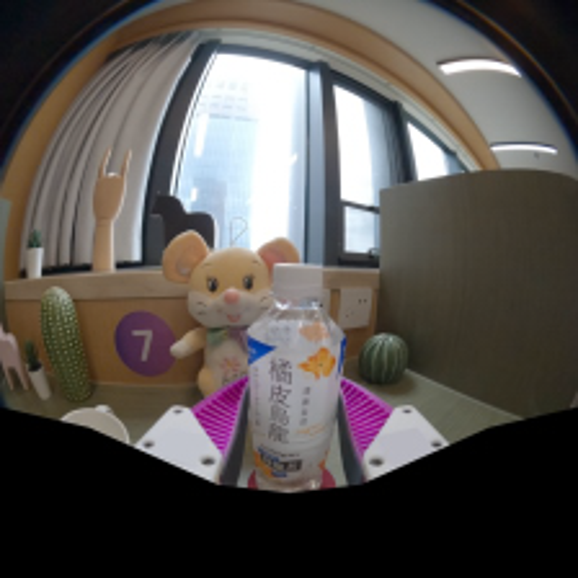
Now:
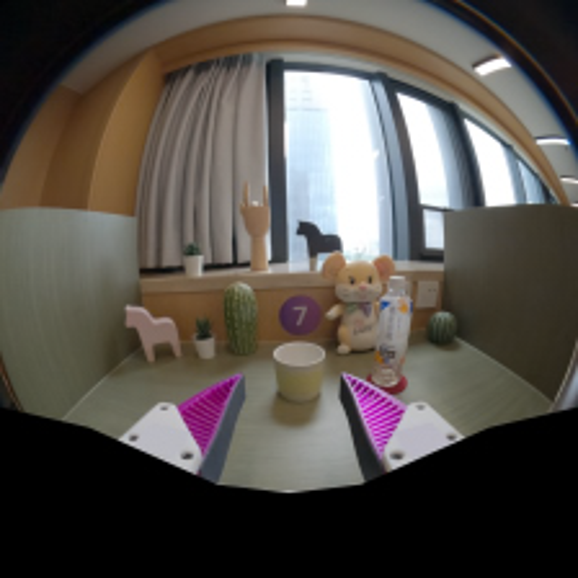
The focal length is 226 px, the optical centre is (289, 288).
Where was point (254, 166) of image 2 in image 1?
[138, 141]
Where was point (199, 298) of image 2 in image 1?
[35, 309]
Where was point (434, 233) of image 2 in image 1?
[356, 236]
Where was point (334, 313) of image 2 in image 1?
[185, 345]
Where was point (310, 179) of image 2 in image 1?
[208, 165]
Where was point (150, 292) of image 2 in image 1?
[6, 299]
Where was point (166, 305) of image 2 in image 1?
[16, 317]
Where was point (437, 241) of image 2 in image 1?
[360, 245]
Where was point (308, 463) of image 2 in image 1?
out of view
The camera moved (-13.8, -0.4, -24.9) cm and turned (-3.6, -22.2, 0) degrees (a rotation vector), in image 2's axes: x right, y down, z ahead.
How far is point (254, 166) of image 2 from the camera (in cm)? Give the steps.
Same point in image 1: (138, 141)
Lens distortion: too large to triangulate
Depth ~ 87.8 cm
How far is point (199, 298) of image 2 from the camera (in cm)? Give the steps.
Same point in image 1: (35, 309)
Lens distortion: too large to triangulate
Depth ~ 61.9 cm
